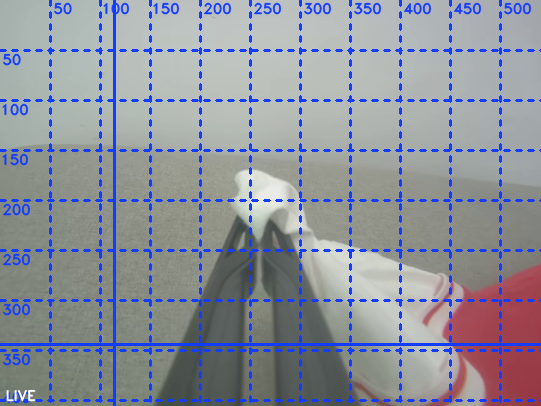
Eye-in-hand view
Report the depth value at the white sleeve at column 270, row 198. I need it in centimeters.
8.9cm

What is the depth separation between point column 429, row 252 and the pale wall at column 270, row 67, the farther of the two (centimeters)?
21.8cm

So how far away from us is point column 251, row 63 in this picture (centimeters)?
50.5cm

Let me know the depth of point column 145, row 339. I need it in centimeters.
19.2cm

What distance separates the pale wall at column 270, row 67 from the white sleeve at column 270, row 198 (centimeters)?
49.2cm

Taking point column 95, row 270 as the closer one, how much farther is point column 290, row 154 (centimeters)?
39.8cm

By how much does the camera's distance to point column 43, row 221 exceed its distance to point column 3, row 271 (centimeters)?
4.6cm

